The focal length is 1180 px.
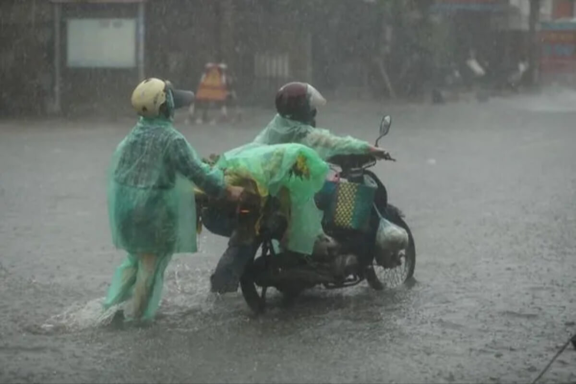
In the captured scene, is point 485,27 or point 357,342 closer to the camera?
point 357,342

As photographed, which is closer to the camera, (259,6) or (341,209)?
(341,209)

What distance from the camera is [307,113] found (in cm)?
783

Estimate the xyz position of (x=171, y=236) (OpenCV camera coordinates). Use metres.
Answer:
(-0.68, 0.26, 6.92)

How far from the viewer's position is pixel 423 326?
7133 mm

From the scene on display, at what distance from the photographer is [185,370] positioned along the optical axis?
20.0 feet

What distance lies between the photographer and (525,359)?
20.9ft

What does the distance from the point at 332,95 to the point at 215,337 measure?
3129cm

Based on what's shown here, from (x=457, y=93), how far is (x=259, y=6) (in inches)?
462

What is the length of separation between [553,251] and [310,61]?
25.6m

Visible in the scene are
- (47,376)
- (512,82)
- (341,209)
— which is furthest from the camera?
(512,82)

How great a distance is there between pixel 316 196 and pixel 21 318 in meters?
2.01

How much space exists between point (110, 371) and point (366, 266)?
232cm

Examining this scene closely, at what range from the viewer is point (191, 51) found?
3125 centimetres

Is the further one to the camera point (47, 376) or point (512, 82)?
point (512, 82)

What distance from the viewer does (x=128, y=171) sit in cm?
688

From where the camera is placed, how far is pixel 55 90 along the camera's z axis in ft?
94.2

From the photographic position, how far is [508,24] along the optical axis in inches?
1890

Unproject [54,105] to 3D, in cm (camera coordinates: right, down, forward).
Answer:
(-572, -212, 2891)

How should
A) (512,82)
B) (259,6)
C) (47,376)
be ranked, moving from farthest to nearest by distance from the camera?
(512,82) > (259,6) > (47,376)

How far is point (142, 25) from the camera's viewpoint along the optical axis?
28.0 m

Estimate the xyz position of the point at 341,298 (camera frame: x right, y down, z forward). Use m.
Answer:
(0.36, 0.71, 7.92)

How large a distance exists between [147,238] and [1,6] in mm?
23272
